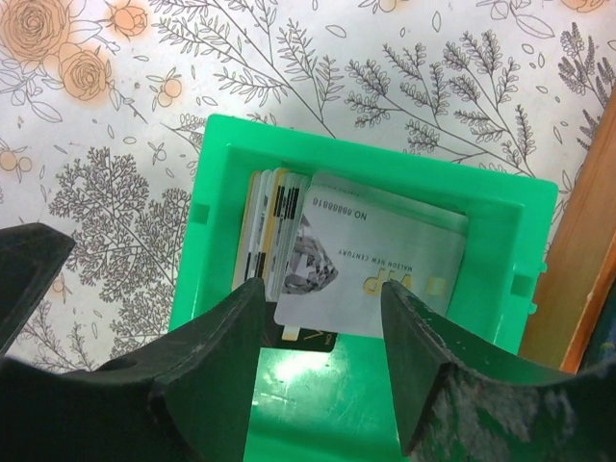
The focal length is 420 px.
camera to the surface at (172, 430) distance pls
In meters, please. Depth: 0.062 m.
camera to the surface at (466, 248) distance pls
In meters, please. Around 0.189 m.
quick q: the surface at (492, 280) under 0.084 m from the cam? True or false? False
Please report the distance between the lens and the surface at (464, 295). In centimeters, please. Its depth is about 17.5 cm.
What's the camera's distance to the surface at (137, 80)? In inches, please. Approximately 9.0 in.
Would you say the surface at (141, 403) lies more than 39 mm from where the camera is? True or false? True
